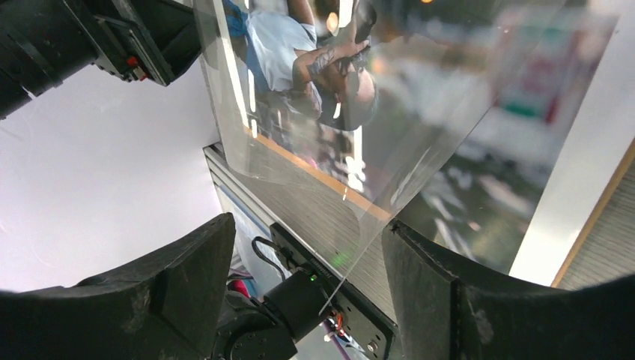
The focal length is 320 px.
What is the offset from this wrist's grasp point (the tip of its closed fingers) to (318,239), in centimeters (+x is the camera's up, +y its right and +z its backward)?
(-4.0, 0.8, -19.2)

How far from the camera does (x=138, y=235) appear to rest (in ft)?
1.804

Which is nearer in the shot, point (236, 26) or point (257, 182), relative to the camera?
point (236, 26)

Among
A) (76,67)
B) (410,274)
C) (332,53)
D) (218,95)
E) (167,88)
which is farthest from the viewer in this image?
(167,88)

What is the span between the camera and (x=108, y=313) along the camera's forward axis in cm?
5.8

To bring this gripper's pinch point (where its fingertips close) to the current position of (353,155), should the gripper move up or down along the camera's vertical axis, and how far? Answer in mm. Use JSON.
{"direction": "up", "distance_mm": 37}

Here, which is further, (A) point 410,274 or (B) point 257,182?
(B) point 257,182

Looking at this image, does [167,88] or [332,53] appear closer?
[332,53]

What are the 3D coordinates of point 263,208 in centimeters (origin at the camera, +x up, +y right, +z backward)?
(-3.2, -6.7, -43.7)

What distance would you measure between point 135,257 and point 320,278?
0.383 m

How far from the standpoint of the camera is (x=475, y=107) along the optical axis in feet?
0.450

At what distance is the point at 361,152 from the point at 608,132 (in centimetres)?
12.6

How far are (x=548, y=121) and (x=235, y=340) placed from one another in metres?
0.283

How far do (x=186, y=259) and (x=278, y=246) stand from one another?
0.333 meters

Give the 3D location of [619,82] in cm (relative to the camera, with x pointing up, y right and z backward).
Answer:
(3.1, 9.3, -9.8)

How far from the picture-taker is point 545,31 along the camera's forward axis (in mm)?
106

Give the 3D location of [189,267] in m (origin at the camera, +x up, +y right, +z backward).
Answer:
(-0.025, -0.037, -0.096)

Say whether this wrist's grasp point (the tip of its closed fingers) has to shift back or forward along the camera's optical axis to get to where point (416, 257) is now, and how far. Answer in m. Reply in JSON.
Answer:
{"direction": "back", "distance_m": 0.050}

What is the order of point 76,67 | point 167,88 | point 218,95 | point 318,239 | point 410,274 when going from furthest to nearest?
point 167,88
point 218,95
point 318,239
point 76,67
point 410,274

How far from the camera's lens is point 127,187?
1.642ft

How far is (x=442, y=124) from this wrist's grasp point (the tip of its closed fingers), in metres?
0.080

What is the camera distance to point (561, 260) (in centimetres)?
13.8

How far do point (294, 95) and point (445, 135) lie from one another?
0.128 m

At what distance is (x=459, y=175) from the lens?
0.160 m

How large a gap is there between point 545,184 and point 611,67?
47 mm

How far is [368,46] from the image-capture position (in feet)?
0.551

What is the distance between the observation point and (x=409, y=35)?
0.146 meters
